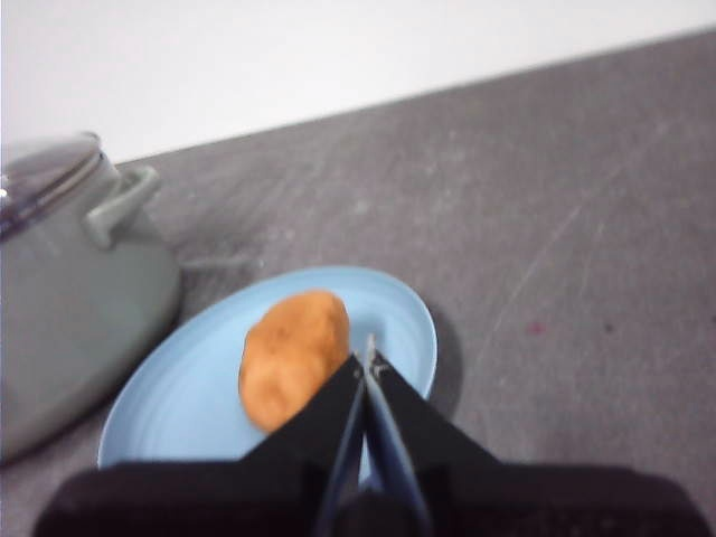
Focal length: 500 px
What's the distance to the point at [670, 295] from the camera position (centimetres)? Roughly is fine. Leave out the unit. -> 29
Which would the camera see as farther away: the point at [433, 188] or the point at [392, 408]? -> point at [433, 188]
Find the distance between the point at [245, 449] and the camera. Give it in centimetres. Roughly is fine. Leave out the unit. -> 28
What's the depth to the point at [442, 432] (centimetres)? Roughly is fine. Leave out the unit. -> 9
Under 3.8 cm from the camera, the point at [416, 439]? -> Nope.
